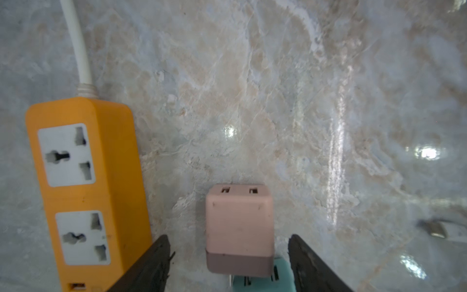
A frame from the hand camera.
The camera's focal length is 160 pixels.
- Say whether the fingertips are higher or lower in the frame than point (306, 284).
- Higher.
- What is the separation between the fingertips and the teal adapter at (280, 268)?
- Approximately 1.8 inches.
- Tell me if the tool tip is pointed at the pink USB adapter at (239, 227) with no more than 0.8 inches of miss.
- Yes.
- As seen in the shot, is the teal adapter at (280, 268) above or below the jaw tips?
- Below.
